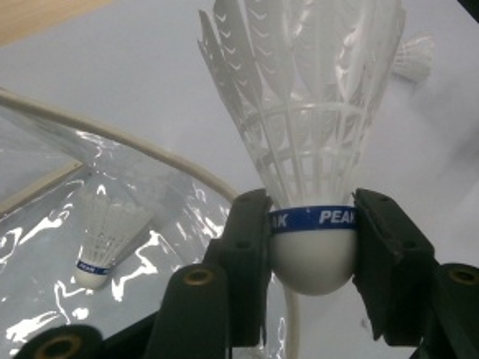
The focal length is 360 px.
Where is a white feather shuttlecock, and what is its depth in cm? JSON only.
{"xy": [413, 61], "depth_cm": 43.5}
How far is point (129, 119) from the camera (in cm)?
35.8
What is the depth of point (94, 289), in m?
0.308
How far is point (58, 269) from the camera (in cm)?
30.6
